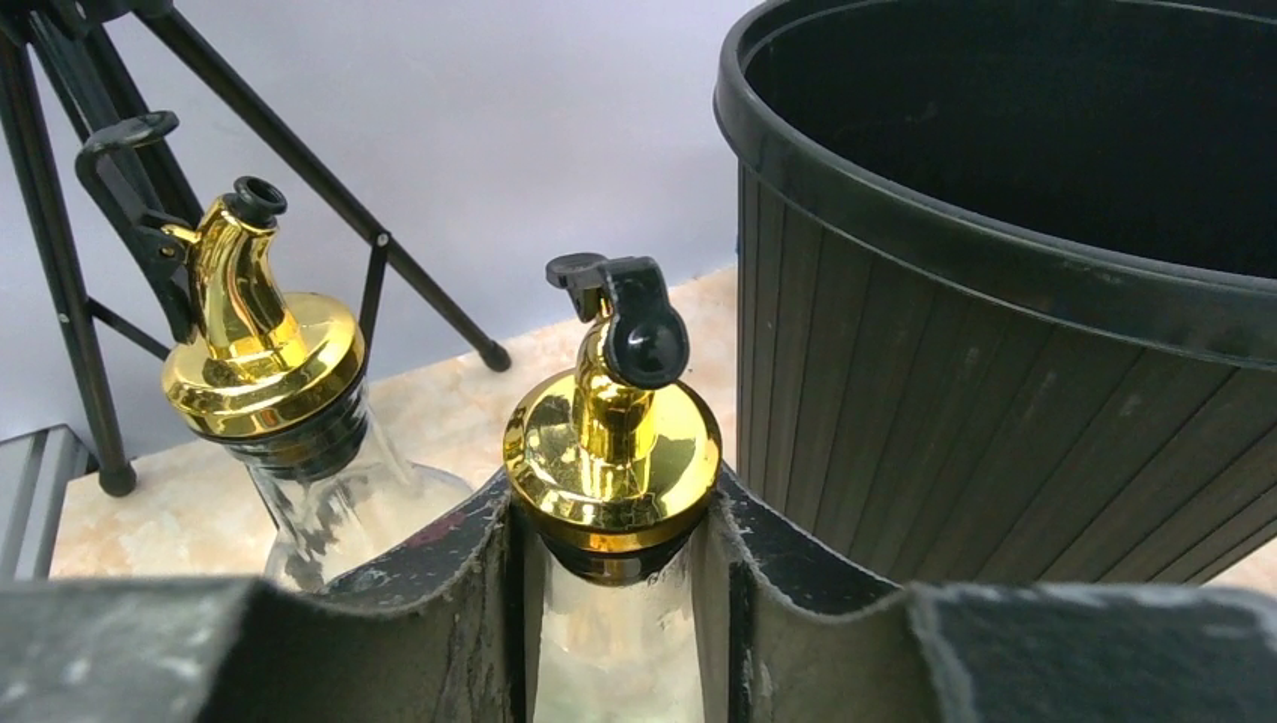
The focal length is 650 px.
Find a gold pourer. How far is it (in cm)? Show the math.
Position in the image: (268, 365)
Endpoints: (183, 226), (298, 422)
Size in the image = √((298 − 183)² + (422 − 226)²) = 227 px
Physical size ≈ 3.7 cm
Distance from the camera = focal length × physical size / size in the image = 650 × 3.7 / 227 = 10.6 cm
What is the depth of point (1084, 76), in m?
0.28
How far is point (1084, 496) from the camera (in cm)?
16.3
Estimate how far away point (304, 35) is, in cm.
38.1
